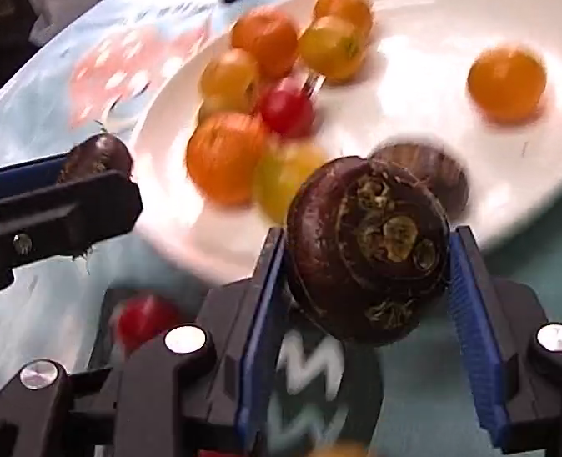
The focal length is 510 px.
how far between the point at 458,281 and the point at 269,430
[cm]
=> I get 10.8 cm.
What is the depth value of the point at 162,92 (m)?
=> Maybe 0.304 m.
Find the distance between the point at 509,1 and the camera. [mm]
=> The point at 509,1 sits about 258 mm away.
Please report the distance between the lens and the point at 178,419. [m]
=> Roughly 0.072 m from the viewpoint.
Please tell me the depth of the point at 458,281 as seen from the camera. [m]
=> Roughly 0.102 m from the viewpoint.
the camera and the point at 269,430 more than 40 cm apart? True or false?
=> false
